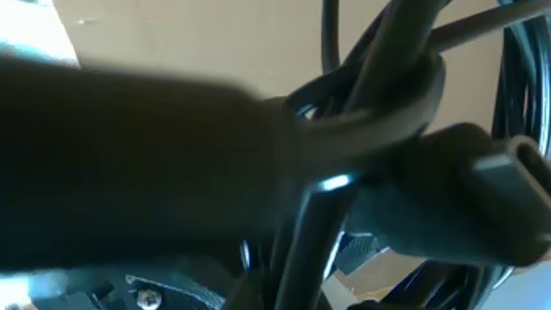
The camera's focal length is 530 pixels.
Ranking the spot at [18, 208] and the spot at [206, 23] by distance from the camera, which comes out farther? spot at [206, 23]
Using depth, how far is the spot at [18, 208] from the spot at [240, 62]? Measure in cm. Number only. 90
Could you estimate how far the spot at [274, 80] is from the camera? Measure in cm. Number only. 94
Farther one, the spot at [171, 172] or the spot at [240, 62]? spot at [240, 62]
